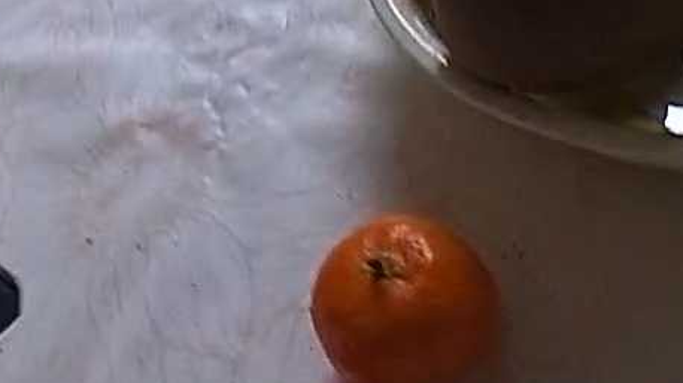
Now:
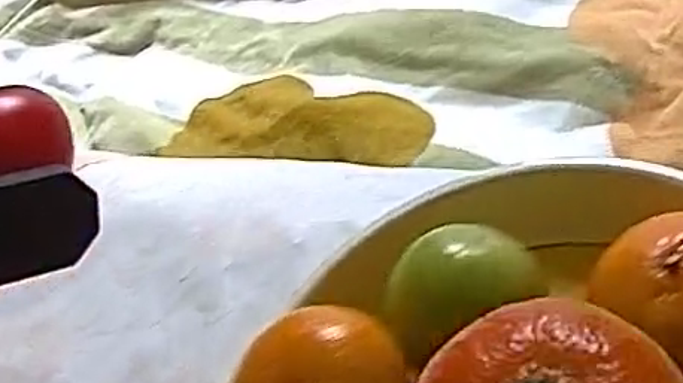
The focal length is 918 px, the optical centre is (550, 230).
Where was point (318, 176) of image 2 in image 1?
out of view
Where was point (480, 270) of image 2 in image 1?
out of view
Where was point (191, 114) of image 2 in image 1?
out of view
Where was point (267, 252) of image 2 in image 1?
out of view
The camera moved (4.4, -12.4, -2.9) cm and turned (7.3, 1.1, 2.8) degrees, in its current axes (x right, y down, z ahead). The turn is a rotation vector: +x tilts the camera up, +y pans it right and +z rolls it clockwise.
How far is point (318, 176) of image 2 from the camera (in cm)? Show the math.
Match in image 1: out of view, so can't triangulate
Depth by eye ≈ 41.0 cm
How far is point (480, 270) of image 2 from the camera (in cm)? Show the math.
Match in image 1: out of view, so can't triangulate
Depth by eye ≈ 27.1 cm
